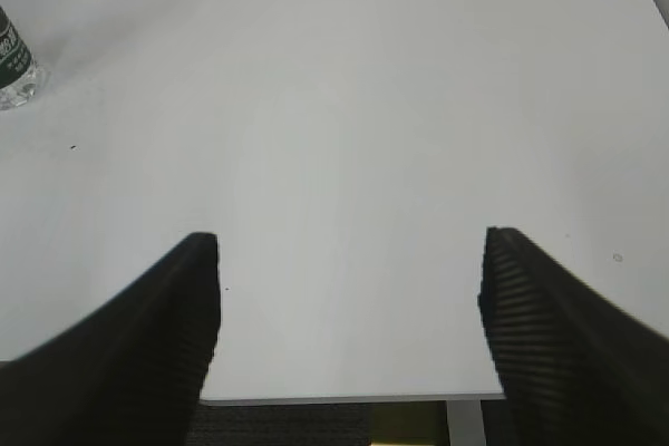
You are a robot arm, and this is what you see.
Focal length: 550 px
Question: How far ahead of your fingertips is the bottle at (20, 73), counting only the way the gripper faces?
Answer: Around 0.316 m

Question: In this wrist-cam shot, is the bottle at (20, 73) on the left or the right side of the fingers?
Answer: Left

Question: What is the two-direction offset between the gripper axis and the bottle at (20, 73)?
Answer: Left 0.248 m, down 0.042 m

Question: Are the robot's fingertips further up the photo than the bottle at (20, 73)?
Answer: No

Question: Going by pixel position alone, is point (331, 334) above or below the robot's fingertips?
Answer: Below

